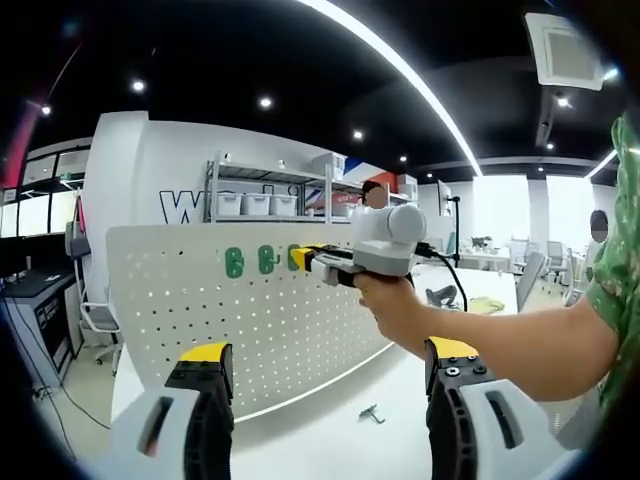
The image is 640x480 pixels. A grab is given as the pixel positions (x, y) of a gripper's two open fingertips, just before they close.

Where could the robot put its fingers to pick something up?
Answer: [[367, 424], [369, 401]]

